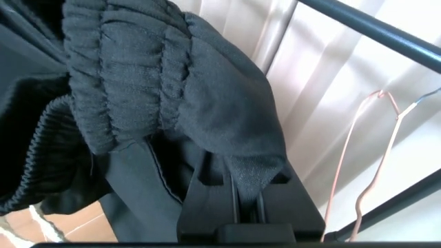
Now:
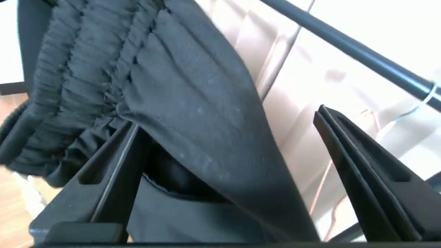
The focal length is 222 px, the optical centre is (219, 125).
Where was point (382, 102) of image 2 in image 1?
[391, 80]
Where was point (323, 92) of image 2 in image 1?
[324, 72]
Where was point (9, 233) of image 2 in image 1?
out of view
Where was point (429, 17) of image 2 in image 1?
out of view
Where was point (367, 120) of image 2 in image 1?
[374, 99]
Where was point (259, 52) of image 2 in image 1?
[252, 33]
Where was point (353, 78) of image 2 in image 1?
[357, 54]
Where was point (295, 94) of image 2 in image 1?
[294, 76]
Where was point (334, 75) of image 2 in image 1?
[336, 53]
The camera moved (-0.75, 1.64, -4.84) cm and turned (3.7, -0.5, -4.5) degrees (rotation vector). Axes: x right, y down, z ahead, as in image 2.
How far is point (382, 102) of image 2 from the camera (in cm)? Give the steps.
In image 1: (391, 80)
Lens distortion: small
Without the rotation = (391, 80) rotated by (-3.7, 0.5, 4.5) degrees = (395, 108)
Shift in x = 395 - 382 = 13 px
Pixels from centre = 395 - 219 = 176 px
Depth = (focal length * move right - pixels from centre * move ahead) / shift = (222 * (-0.75) - 176 * (-4.84)) / 13 = (-166.5 - (-851.84)) / 13 = 685.34 / 13 = 52.7 cm
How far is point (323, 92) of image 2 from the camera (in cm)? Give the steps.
In image 1: (324, 72)
Lens distortion: small
Without the rotation = (324, 72) rotated by (-3.7, 0.5, 4.5) degrees = (328, 95)
Shift in x = 328 - 323 = 5 px, too small to triangulate
Depth ~ 65.8 cm
